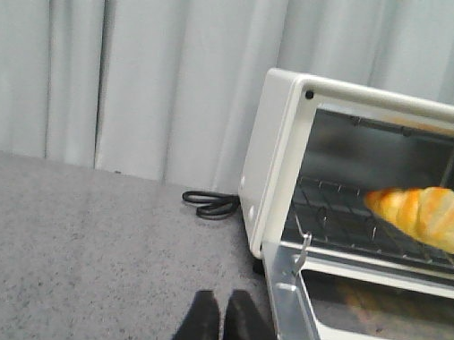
Prompt: How deep is the oven relative to the fingertips, in the gripper's pointing direction? In cm, please.
Response: approximately 27.8 centimeters

Prompt: Before grasping the golden striped bread, does the gripper need to go left? True or false?
Response: false

Prompt: how far do I still have to push forward to be even with the golden striped bread
In cm, please.
Response: approximately 27.3 centimeters

Prompt: Say whether the oven is left of the gripper. True or false?
Response: false

